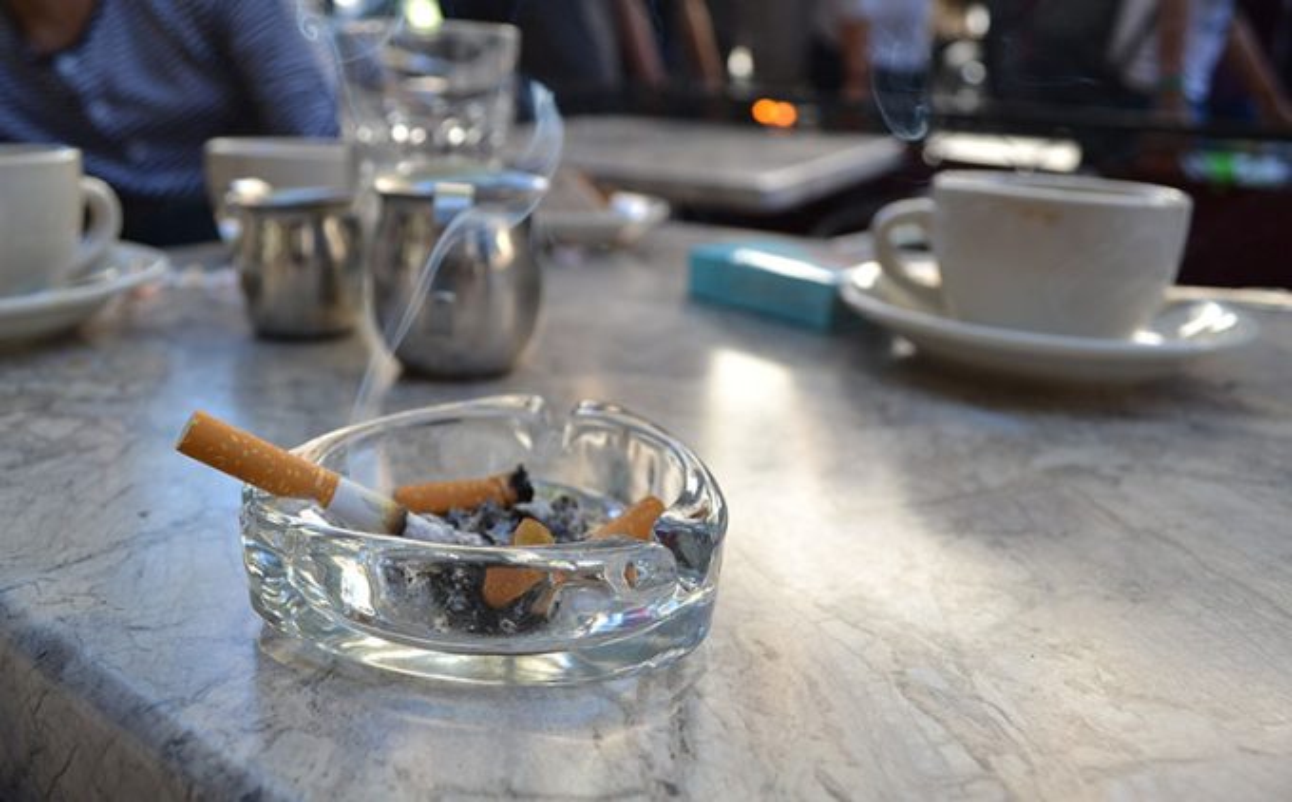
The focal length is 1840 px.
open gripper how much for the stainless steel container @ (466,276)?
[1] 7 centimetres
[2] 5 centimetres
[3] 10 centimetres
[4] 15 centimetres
[1] 7 centimetres
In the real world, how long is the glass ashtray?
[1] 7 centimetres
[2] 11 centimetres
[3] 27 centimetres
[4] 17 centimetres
[2] 11 centimetres
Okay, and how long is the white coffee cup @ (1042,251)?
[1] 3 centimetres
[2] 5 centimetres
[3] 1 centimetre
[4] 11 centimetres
[4] 11 centimetres
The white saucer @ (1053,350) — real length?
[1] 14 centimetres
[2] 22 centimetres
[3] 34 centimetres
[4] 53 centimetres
[1] 14 centimetres
